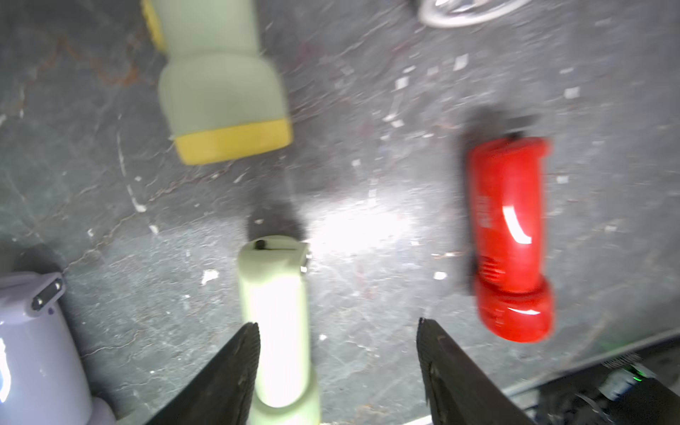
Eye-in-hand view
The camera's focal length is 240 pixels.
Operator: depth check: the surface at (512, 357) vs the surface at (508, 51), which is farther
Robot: The surface at (512, 357)
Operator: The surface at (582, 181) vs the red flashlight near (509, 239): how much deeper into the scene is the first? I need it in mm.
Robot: ~41 mm
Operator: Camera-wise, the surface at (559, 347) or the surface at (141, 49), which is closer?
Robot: The surface at (141, 49)
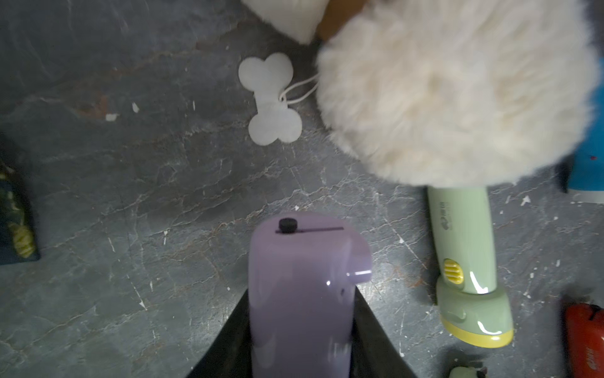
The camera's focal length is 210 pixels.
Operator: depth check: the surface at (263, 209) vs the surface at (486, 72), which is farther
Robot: The surface at (263, 209)
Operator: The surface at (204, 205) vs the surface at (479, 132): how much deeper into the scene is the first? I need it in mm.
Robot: ~65 mm
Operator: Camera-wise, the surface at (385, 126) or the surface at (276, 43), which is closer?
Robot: The surface at (385, 126)
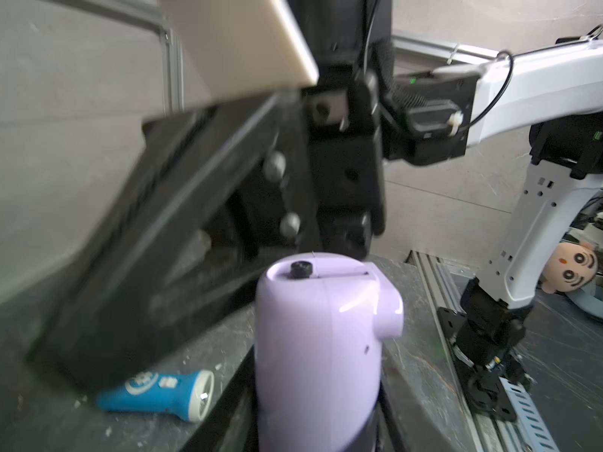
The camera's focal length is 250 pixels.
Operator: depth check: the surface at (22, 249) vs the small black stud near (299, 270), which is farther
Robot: The surface at (22, 249)
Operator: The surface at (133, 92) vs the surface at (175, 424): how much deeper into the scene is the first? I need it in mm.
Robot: ~262 mm
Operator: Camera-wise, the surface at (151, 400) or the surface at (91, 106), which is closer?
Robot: The surface at (151, 400)
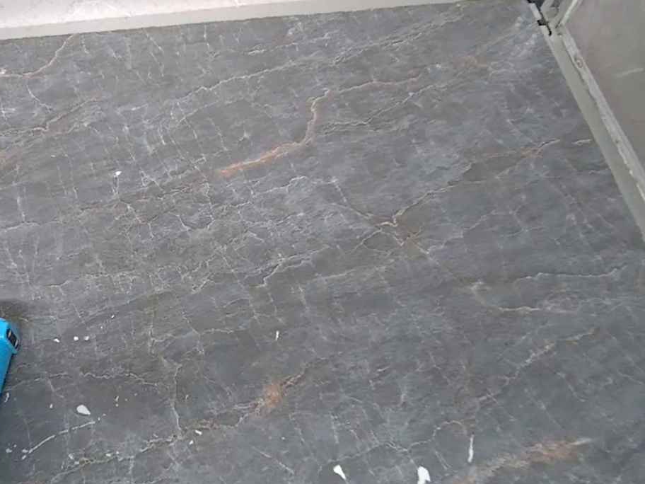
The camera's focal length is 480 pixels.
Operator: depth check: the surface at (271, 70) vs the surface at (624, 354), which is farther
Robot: The surface at (271, 70)
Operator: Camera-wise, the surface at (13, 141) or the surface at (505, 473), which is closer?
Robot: The surface at (505, 473)
